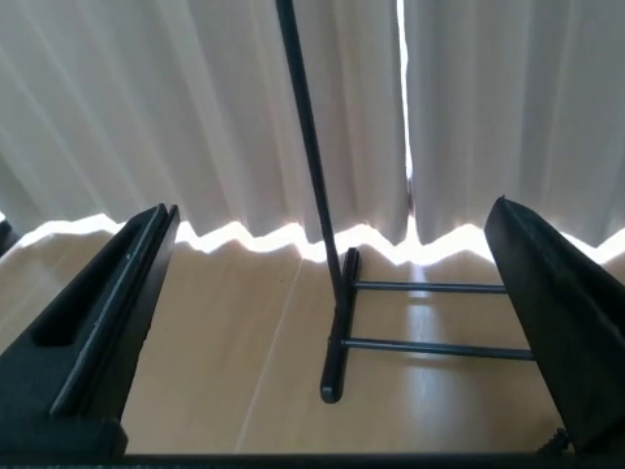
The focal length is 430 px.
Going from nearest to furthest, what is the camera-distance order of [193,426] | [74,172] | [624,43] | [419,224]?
[624,43] → [193,426] → [419,224] → [74,172]

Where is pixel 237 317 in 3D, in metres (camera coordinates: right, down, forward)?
(-0.194, 0.215, 1.120)

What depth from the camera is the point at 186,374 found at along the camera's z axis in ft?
3.336

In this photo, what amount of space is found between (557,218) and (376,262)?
0.450m

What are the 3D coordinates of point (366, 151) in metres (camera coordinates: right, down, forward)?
(0.133, -0.203, 1.054)

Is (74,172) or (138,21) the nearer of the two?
(138,21)

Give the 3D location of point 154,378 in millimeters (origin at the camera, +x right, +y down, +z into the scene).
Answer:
(-380, 346, 1023)

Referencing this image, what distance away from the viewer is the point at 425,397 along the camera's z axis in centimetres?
87.2

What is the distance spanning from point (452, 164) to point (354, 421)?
0.613 metres

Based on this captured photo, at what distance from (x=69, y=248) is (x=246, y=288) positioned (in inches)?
29.31

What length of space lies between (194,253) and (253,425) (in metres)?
0.607

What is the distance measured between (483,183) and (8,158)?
147.5 cm

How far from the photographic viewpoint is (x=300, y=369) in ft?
3.186

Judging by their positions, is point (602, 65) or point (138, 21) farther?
point (138, 21)

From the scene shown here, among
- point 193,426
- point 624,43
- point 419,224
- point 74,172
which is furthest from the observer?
point 74,172

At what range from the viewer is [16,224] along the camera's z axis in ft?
5.117

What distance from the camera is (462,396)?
860mm

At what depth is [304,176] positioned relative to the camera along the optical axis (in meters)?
1.103

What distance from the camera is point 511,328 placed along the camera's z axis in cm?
94.4

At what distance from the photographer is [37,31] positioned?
1.037m

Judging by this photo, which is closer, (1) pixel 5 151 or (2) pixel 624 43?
(2) pixel 624 43

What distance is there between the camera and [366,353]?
0.969 meters

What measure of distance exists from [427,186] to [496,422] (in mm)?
532
